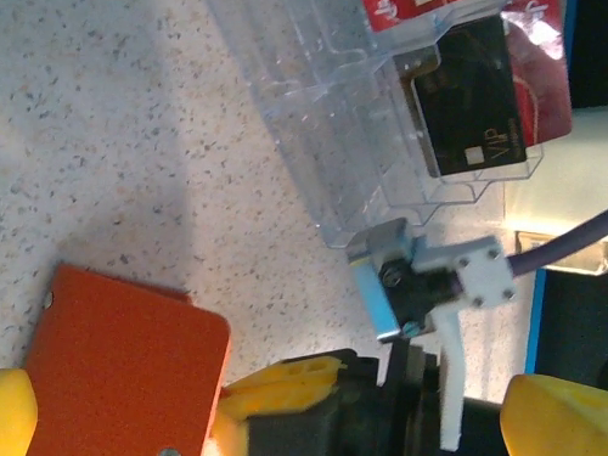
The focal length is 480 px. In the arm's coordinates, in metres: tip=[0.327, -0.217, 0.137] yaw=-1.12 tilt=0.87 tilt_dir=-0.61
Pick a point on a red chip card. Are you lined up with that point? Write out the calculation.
Red chip card: at (532, 17)
Going straight down, the gripper lands at: (34, 292)
Error right in the image ≈ 0.203 m
Error up in the image ≈ 0.125 m
Image right, in the arm's axes = (cos(yaw), sin(yaw)) = (cos(-1.12), sin(-1.12)) = (0.436, -0.900)
Image up, in the arm's axes = (-sin(yaw), cos(yaw)) = (0.900, 0.436)
Move = error right × image right + error up × image up = 0.203 × (0.436, -0.900) + 0.125 × (0.900, 0.436) = (0.201, -0.128) m
Target = tip + move = (0.327, -0.217) + (0.201, -0.128) = (0.528, -0.345) m
Distance to move = √(0.201² + (-0.128)²) = 0.238 m
Lined up (within 0.02 m)? 0.238 ≥ 0.02, so no
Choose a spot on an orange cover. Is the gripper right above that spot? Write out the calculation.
Orange cover: at (127, 364)
Going straight down, the gripper lands at: (34, 292)
Error right in the image ≈ 0.017 m
Error up in the image ≈ -0.022 m
Image right, in the arm's axes = (cos(yaw), sin(yaw)) = (cos(-1.12), sin(-1.12)) = (0.436, -0.900)
Image up, in the arm's axes = (-sin(yaw), cos(yaw)) = (0.900, 0.436)
Move = error right × image right + error up × image up = 0.017 × (0.436, -0.900) + (-0.022) × (0.900, 0.436) = (-0.012, -0.025) m
Target = tip + move = (0.327, -0.217) + (-0.012, -0.025) = (0.315, -0.242) m
Distance to move = √((-0.012)² + (-0.025)²) = 0.028 m
Lined up (within 0.02 m)? 0.028 ≥ 0.02, so no
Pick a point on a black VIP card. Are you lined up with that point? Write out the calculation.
Black VIP card: at (467, 100)
Going straight down, the gripper lands at: (34, 292)
Error right in the image ≈ 0.197 m
Error up in the image ≈ 0.087 m
Image right, in the arm's axes = (cos(yaw), sin(yaw)) = (cos(-1.12), sin(-1.12)) = (0.436, -0.900)
Image up, in the arm's axes = (-sin(yaw), cos(yaw)) = (0.900, 0.436)
Move = error right × image right + error up × image up = 0.197 × (0.436, -0.900) + 0.087 × (0.900, 0.436) = (0.164, -0.139) m
Target = tip + move = (0.327, -0.217) + (0.164, -0.139) = (0.491, -0.356) m
Distance to move = √(0.164² + (-0.139)²) = 0.215 m
Lined up (within 0.02 m)? 0.215 ≥ 0.02, so no
